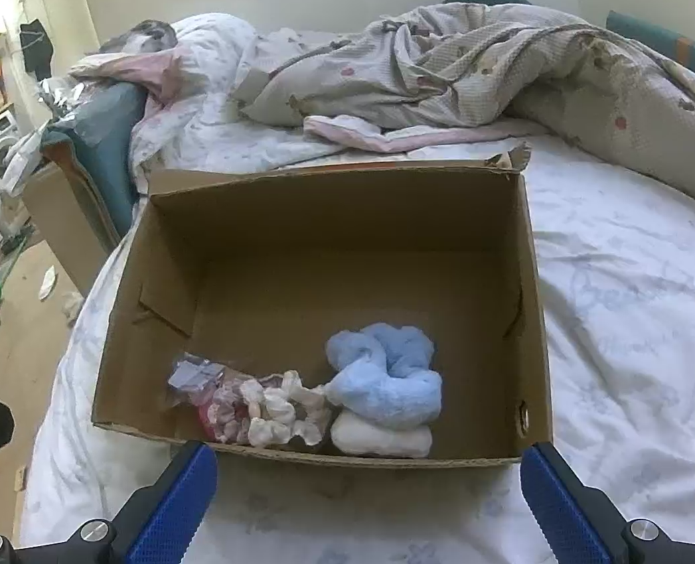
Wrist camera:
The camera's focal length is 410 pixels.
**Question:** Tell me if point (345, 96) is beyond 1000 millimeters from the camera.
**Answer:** no

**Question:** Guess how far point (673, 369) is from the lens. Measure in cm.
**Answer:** Around 25.6 centimeters.

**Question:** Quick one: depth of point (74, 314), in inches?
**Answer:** Close to 47.9 inches.

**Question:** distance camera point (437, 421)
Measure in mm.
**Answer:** The camera is 274 millimeters from point (437, 421).

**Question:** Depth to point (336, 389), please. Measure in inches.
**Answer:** Approximately 9.6 inches.

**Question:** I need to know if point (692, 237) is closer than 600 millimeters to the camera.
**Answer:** yes

